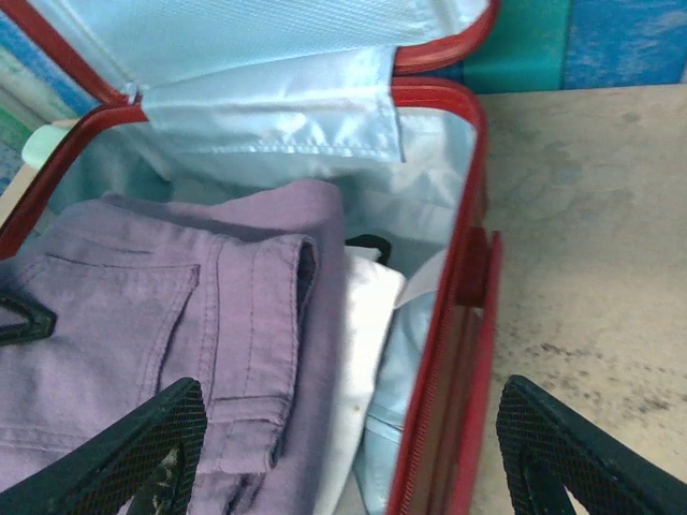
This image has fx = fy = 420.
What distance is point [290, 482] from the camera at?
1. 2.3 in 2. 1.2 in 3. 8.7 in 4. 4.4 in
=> 3
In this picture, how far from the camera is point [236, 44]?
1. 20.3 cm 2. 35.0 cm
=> 2
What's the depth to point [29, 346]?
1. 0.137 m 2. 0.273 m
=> 2
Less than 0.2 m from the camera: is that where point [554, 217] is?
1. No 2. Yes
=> 1
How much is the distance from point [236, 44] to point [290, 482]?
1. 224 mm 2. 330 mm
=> 2
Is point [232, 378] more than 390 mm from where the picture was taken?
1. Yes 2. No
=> 2
